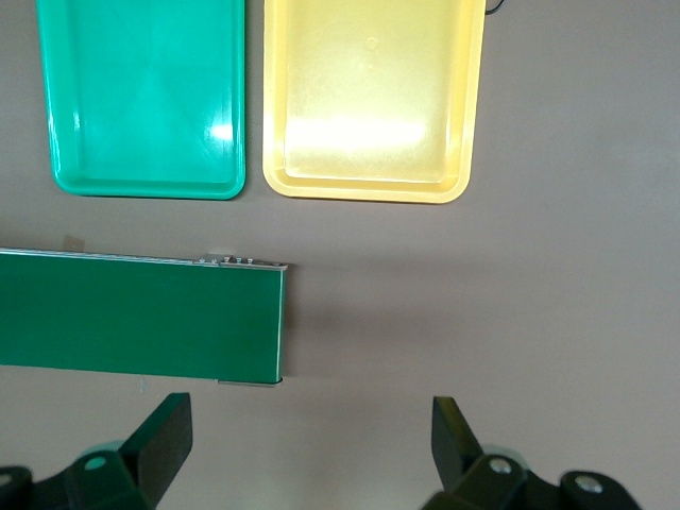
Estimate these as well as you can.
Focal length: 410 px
distance camera the surface at [199, 401]
Give it in centimetres. Roughly is fine. Number only.

61

Please report the distance between the lens and the surface at [336, 481]. Give it in centimetres. Roughly is fine. Number only.

63

Estimate the distance between the camera and the surface at [327, 434]. Give it in centimetres. Roughly is fine. Number only.

62

What's the range from the camera to the surface at [253, 395]? Give it in centimetres. Roughly is fine. Number only.

61

How far into the scene is the surface at [359, 124], counting from the camera? Give it in centimetres. Roughly is fine. Number only.

54

Give me the depth of the surface at [6, 181]. Give it in centimetres. Roughly is fine. Number only.

56

What's the camera's distance to the surface at [176, 130]? Give it in centimetres. Roughly is fine. Number only.

54

